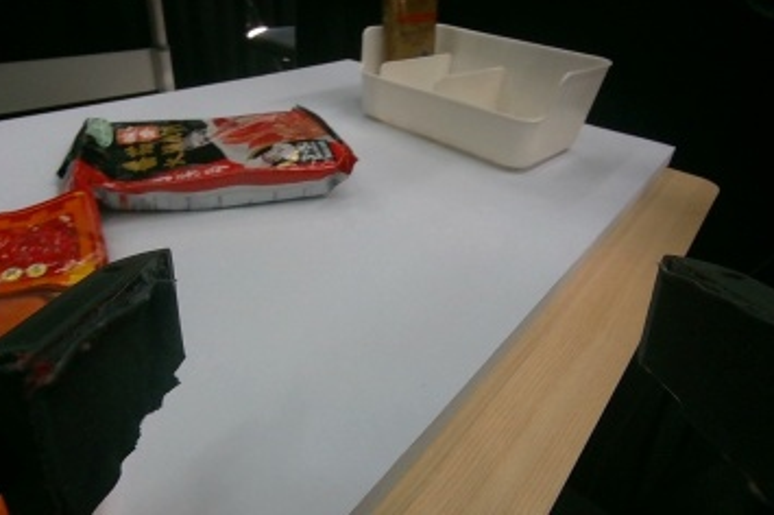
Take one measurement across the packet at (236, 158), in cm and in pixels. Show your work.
True size: about 21.9 cm
Edges: (59, 168), (351, 153)
Size in pixels = sqrt((351 - 59)^2 + (168 - 153)^2) = 292 px
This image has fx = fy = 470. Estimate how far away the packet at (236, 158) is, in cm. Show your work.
Distance = focal length * true size / size in pixels = 470 * 21.9 / 292 = 35.2 cm
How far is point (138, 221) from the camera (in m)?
0.320
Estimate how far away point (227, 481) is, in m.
0.175
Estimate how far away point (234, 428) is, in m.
0.194
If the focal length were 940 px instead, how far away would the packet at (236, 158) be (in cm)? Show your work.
Distance = focal length * true size / size in pixels = 940 * 21.9 / 292 = 70.5 cm
